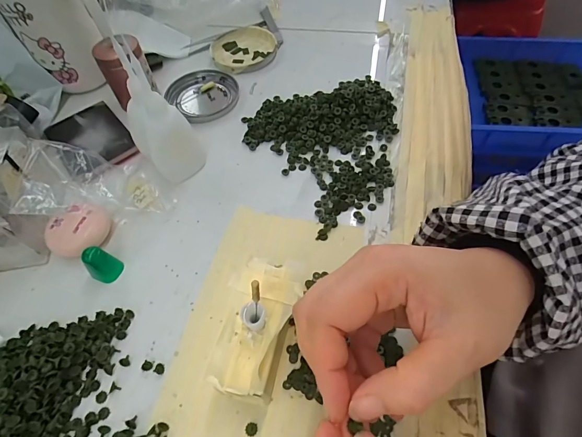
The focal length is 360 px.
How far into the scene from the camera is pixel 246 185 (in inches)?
12.96

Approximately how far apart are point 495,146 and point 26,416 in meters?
0.911

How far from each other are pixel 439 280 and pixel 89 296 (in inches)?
9.89

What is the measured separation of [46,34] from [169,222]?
242 millimetres

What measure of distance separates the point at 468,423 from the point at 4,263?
34.9cm

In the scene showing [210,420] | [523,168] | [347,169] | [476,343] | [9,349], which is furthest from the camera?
[523,168]

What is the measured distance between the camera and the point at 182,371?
244 mm

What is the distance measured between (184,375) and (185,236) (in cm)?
10.9

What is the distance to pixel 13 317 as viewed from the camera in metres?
0.272

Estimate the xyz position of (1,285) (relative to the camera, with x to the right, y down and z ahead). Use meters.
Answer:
(-0.229, 0.053, 0.290)

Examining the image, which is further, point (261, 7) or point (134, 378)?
point (261, 7)

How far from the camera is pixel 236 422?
0.224 metres

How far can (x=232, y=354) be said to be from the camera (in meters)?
0.216

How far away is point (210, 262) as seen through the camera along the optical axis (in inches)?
11.32

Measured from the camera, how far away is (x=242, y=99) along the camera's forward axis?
0.401 metres

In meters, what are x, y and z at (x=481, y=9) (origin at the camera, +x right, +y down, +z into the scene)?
(0.564, -0.617, 1.079)

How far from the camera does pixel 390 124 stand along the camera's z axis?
357 mm

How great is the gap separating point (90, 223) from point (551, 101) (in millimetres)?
1063

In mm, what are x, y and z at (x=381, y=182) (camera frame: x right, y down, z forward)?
(79, -31, 318)

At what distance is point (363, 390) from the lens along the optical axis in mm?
159

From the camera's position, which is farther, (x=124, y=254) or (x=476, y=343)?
(x=124, y=254)

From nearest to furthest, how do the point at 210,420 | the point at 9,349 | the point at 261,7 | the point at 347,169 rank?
1. the point at 210,420
2. the point at 9,349
3. the point at 347,169
4. the point at 261,7
